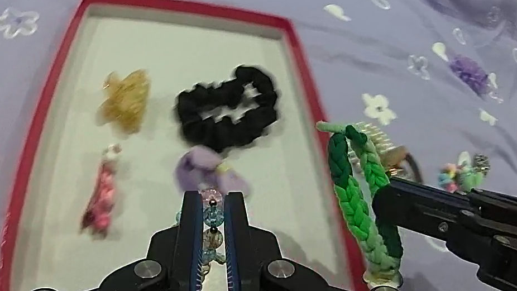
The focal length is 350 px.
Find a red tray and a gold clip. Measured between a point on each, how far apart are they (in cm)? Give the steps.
Red tray: pixel (43, 128), depth ≈ 22.1 cm
Gold clip: pixel (125, 101), depth ≈ 23.8 cm
Difference across the image ≈ 6.0 cm
Depth difference = 23.8 − 22.1 = 1.7 cm
Distance = √(difference across the image² + depth difference²) = √(6.0² + 1.7²) = 6.2 cm
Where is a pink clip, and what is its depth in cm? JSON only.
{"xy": [102, 195], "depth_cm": 19.6}
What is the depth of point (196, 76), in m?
0.30
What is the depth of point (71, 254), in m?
0.18
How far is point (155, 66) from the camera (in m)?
0.30
